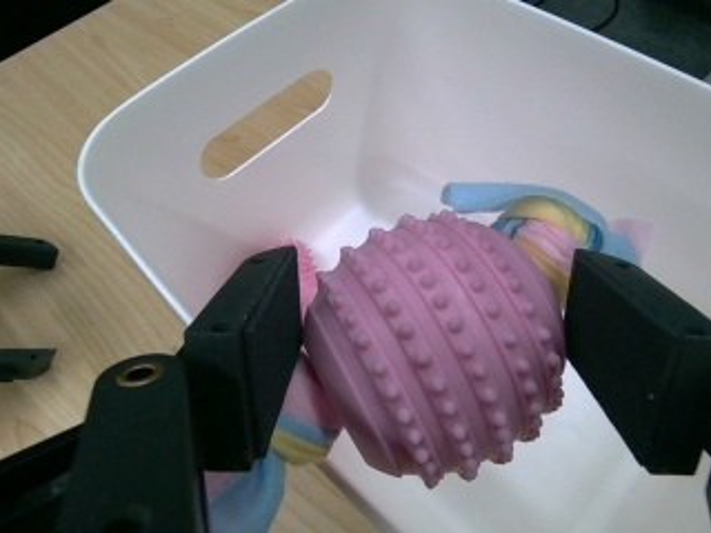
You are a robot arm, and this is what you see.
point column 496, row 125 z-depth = 253 mm
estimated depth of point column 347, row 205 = 324 mm
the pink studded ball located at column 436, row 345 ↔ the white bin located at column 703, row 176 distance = 168 mm
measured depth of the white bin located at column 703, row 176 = 183 mm
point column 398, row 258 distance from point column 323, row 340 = 22 mm
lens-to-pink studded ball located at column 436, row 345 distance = 85 mm
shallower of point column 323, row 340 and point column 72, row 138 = Point column 323, row 340
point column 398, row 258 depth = 92 mm
